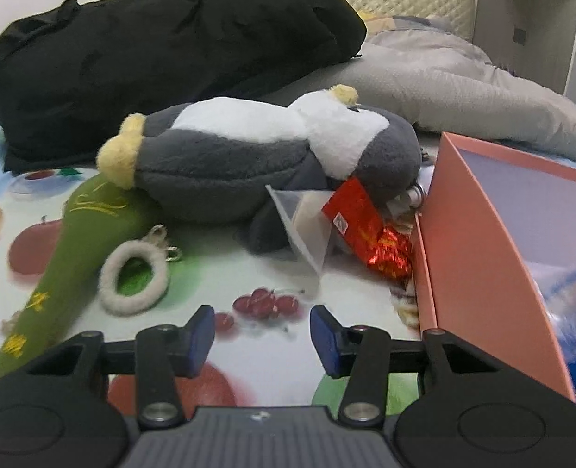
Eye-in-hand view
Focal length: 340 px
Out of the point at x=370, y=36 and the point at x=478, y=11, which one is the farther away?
the point at x=478, y=11
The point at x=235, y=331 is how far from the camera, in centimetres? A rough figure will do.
approximately 23cm
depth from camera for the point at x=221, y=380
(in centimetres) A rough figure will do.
approximately 20cm
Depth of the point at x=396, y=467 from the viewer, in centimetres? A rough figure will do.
approximately 4cm
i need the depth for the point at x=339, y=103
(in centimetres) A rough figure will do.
approximately 32cm
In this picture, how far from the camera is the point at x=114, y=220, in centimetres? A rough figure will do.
approximately 25cm
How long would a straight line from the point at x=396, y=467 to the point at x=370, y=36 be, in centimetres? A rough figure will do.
approximately 130cm
